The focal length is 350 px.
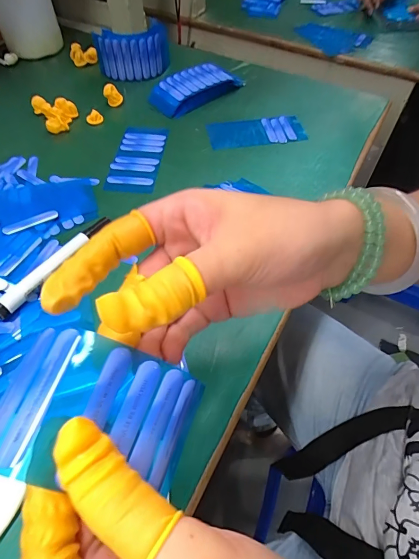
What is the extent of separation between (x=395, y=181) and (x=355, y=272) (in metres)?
0.790

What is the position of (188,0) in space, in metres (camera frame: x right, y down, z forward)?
(-0.038, -0.503, 0.635)

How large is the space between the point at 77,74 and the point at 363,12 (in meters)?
0.560

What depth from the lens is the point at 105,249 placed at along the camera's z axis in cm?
16.2

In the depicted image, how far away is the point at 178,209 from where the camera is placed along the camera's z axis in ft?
0.558

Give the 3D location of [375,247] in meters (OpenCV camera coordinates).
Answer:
(0.092, -0.018, 0.195)

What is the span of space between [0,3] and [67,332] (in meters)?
0.617

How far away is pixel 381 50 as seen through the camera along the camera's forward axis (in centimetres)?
59.6

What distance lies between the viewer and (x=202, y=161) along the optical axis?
411mm

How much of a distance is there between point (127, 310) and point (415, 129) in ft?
2.836

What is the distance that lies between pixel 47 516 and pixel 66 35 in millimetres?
705

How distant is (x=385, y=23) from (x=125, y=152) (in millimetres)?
595

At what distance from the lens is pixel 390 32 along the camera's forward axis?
0.635 metres

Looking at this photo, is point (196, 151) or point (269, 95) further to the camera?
point (269, 95)

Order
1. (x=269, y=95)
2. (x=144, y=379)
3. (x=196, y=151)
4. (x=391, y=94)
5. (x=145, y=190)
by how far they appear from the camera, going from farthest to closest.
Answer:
(x=391, y=94) > (x=269, y=95) > (x=196, y=151) > (x=145, y=190) > (x=144, y=379)

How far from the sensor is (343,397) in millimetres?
430

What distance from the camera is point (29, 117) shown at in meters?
0.470

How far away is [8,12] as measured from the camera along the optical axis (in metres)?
0.524

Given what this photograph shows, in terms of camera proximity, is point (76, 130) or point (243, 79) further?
point (243, 79)

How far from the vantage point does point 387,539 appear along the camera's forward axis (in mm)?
255

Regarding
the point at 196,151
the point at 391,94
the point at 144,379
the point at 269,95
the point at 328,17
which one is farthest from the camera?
the point at 328,17

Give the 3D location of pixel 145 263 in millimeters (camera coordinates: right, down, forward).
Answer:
(-33, -8, 179)

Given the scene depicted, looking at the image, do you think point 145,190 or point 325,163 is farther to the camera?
point 325,163
